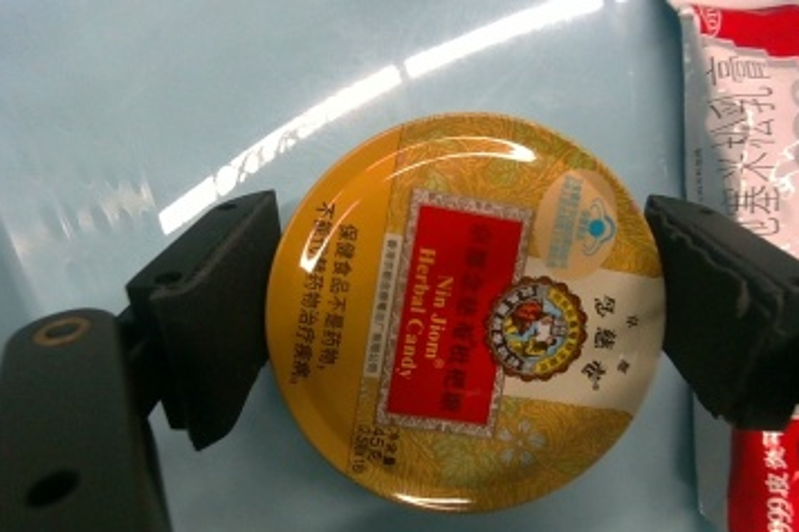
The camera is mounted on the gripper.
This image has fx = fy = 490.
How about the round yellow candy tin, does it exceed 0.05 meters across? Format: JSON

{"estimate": true}

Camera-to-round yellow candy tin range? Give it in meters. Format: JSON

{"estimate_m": 0.075}

